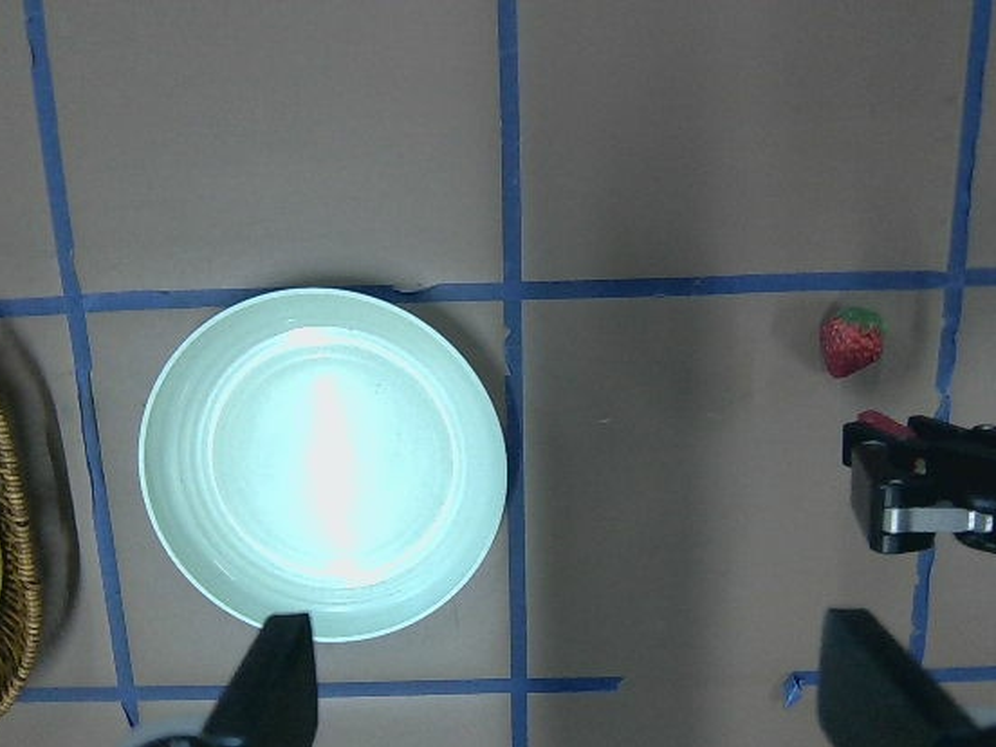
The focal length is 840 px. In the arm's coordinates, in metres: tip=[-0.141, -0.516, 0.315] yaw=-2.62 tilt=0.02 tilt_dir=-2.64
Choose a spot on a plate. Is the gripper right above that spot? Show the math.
Plate: pixel (323, 455)
Where the gripper would land: (529, 384)
Error right in the image: about -0.114 m
Error up in the image: about -0.036 m
Image right, in the arm's axes = (cos(yaw), sin(yaw)) = (cos(-2.62), sin(-2.62)) = (-0.867, -0.498)
Image up, in the arm's axes = (-sin(yaw), cos(yaw)) = (0.498, -0.867)
Move = error right * image right + error up * image up = -0.114 * (-0.867, -0.498) + (-0.036) * (0.498, -0.867) = (0.081, 0.088) m
Goal = tip + move = (-0.141, -0.516) + (0.081, 0.088) = (-0.060, -0.428) m
Distance to move = sqrt(0.081^2 + 0.088^2) = 0.120 m
Lined up (within 0.02 m)? 0.120 >= 0.02, so no
